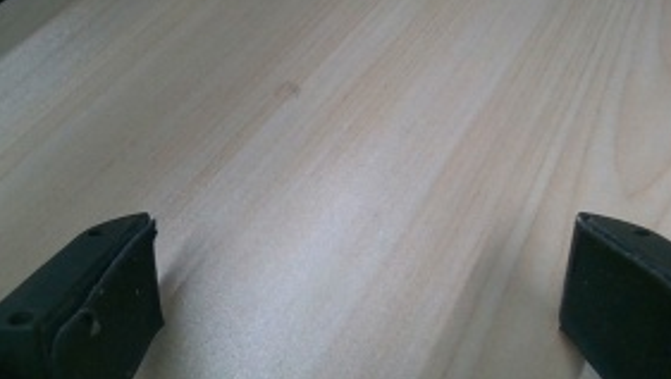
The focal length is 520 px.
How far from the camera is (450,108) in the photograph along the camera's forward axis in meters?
0.13

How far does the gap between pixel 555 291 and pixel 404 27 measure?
0.259 feet

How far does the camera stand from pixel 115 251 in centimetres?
7.5

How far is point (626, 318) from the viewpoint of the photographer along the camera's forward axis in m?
0.08

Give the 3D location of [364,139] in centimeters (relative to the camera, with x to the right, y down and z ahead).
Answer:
(0.7, -1.2, 12.3)

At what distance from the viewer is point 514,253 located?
0.11 meters

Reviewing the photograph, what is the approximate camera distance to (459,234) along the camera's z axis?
0.11 meters

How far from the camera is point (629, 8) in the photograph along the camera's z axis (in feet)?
0.50

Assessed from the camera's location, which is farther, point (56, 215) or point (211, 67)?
point (211, 67)

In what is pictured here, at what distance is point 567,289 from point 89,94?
11.5 cm

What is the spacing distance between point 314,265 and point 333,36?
0.07 meters

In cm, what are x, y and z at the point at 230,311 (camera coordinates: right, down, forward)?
(-2.1, 2.4, 10.0)

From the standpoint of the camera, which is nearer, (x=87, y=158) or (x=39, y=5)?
(x=87, y=158)

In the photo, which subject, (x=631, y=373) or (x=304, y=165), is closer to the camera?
(x=631, y=373)

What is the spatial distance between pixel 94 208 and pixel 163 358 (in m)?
0.04

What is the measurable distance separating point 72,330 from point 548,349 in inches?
3.26

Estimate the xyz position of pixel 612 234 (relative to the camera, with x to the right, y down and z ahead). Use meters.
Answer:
(0.043, 0.007, 0.082)

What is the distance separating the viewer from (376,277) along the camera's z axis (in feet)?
0.34

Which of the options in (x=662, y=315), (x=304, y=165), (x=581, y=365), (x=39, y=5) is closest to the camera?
(x=662, y=315)

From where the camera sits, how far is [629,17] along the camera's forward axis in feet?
0.49

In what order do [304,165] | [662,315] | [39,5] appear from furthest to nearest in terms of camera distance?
[39,5], [304,165], [662,315]

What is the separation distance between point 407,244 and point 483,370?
0.094 feet

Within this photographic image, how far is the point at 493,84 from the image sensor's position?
0.13m
